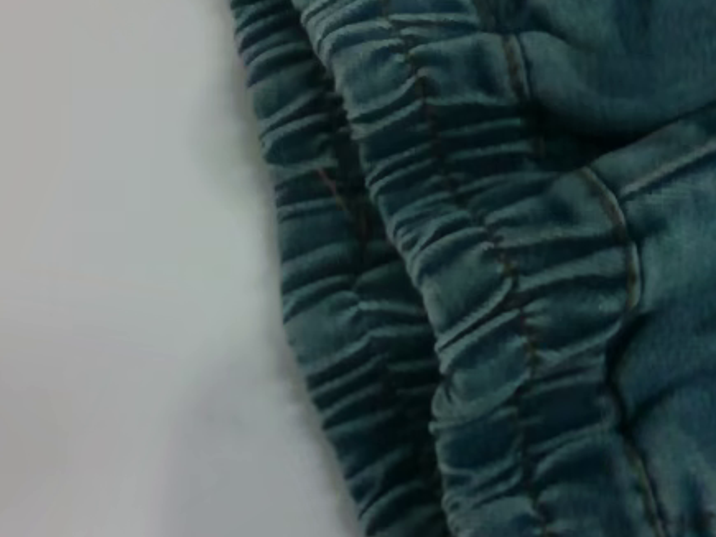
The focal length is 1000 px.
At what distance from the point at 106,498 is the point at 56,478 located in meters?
0.011

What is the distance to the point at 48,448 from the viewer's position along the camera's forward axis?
21.7cm

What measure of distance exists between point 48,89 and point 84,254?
0.042 m

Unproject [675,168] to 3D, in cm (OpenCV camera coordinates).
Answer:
(6.6, -2.1, 20.7)

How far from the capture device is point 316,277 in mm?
218

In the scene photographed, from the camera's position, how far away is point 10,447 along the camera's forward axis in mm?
217

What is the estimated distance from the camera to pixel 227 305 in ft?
0.732

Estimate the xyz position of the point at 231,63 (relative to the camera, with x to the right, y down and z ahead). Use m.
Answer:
(-0.030, -0.049, 0.237)

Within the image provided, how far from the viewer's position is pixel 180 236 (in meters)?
0.227

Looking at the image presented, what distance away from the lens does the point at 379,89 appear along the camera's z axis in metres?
0.214

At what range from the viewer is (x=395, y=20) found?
0.220 meters

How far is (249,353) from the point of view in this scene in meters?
0.220

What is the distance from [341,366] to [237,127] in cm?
6.3

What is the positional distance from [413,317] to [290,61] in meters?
0.066

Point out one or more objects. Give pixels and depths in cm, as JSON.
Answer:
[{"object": "puckered waistband", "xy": [489, 338], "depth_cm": 19.6}]
